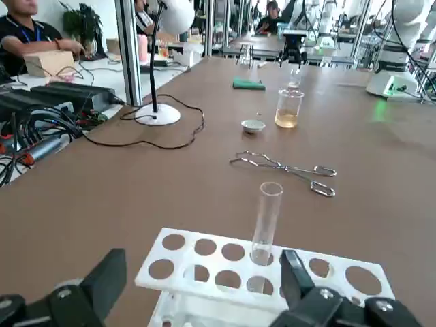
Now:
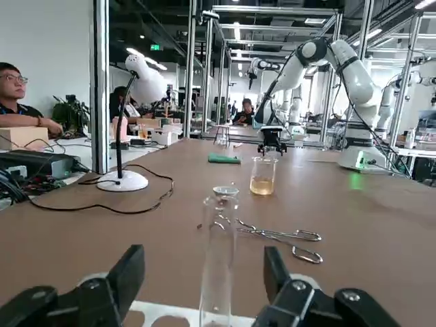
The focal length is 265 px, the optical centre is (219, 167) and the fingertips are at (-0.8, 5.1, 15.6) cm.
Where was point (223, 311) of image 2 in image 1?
[268, 242]
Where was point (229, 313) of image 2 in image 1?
[271, 244]
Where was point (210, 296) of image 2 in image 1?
[262, 234]
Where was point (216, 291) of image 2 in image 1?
[265, 231]
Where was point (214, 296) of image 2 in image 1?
[264, 234]
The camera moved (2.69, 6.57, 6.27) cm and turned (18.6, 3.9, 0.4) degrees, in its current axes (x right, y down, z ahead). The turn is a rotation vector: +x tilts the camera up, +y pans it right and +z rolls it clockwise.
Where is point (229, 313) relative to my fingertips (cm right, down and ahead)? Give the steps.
In image 1: (271, 244)
Lens distortion: small
Corrected for the turn = (271, 244) rotated by (-18.6, -3.9, -0.4) degrees = (260, 349)
Shift in y = 349 - 313 = 36 px
Pixels from centre = 349 - 167 = 182 px
Depth = (focal length * move down - pixels from centre * move ahead) / shift = (265 * 6.57 - 182 * 6.27) / 36 = (1741.05 - 1141.14) / 36 = 599.91 / 36 = 16.7 cm
Right of the camera = (x - centre x) * depth / focal length = (229 - 219) * 16.7 / 265 = 0.6 cm
Down from the camera = (y - centre y) * depth / focal length = (313 - 167) * 16.7 / 265 = 9.2 cm
Offset = (right, down, depth) - fingertips = (0.6, 9.2, 16.7) - (-0.8, 5.1, 15.6) = (1.4, 4.1, 1.1) cm
Between the fingers? no
